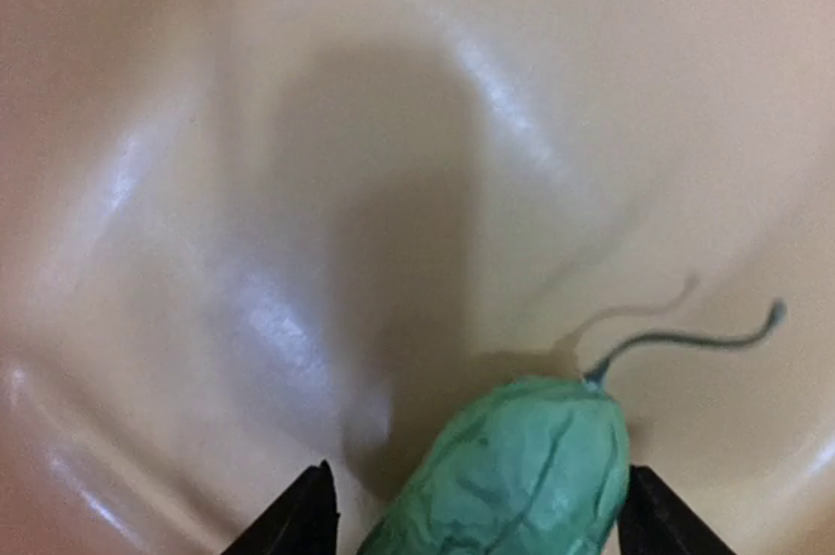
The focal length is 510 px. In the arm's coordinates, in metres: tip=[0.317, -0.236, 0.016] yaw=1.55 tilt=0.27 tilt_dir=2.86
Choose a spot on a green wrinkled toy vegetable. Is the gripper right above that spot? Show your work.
Green wrinkled toy vegetable: pixel (508, 509)
Where the gripper would land: (477, 492)
Error right in the image: about 0.004 m
Error up in the image: about 0.011 m, after correcting for the viewing angle (in raw pixels, the point is below the landing spot)
Image right, in the arm's axes = (cos(yaw), sin(yaw)) = (cos(1.55), sin(1.55)) = (0.021, 1.000)
Image up, in the arm's axes = (-sin(yaw), cos(yaw)) = (-1.000, 0.021)
Move = error right * image right + error up * image up = 0.004 * (0.021, 1.000) + 0.011 * (-1.000, 0.021) = (-0.011, 0.004) m
Goal = tip + move = (0.317, -0.236) + (-0.011, 0.004) = (0.306, -0.232) m
Length of the move = sqrt((-0.011)^2 + 0.004^2) = 0.012 m
Lined up (within 0.02 m)? 0.012 < 0.02, so yes
